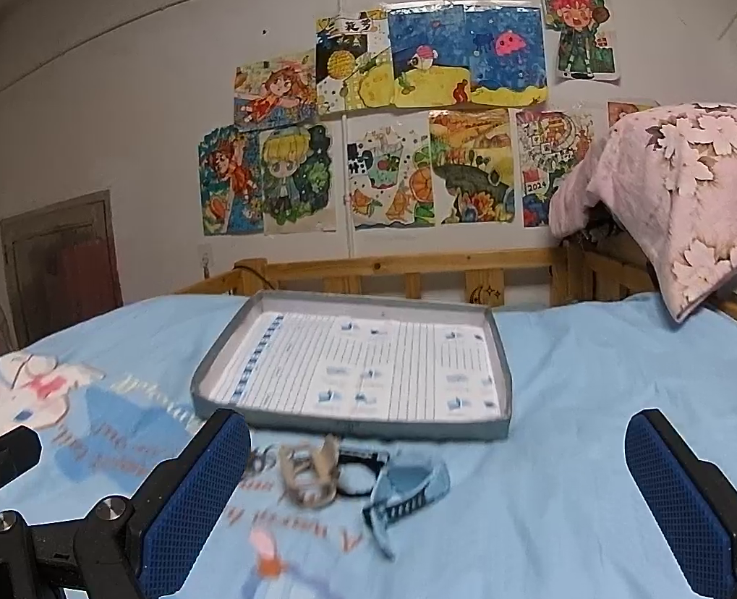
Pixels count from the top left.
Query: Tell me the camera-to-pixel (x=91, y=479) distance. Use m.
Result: roughly 0.33 meters
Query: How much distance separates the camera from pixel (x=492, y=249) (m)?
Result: roughly 1.38 meters
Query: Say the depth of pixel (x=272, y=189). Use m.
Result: roughly 1.47 meters
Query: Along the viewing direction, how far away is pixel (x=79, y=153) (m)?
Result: roughly 1.59 meters
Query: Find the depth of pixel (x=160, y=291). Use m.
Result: roughly 1.64 meters
